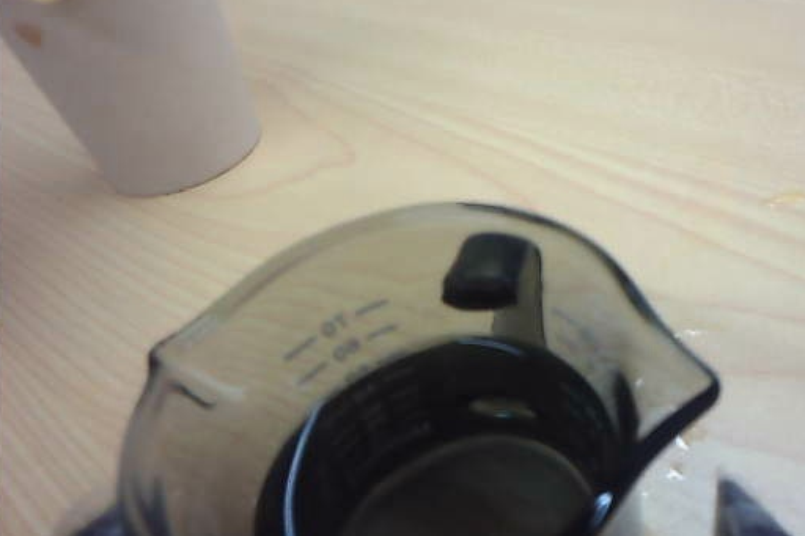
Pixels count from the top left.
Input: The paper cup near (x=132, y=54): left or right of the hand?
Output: left
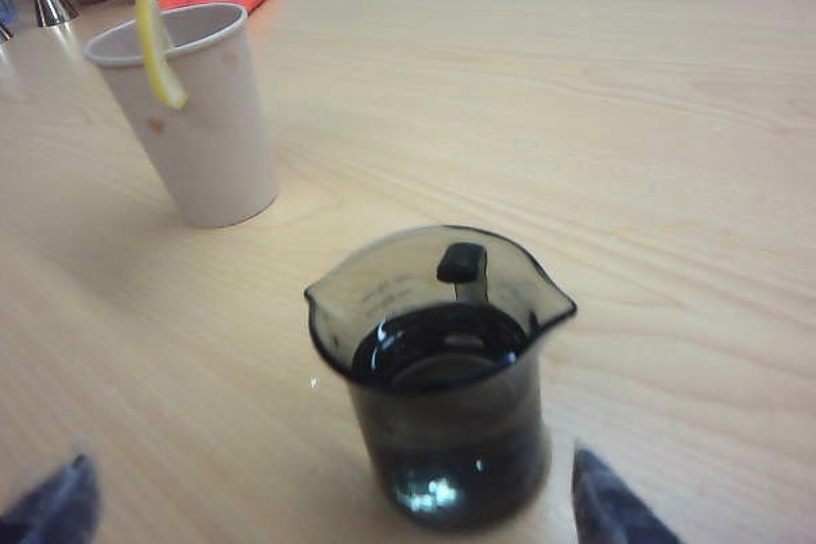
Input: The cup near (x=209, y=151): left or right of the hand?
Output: left
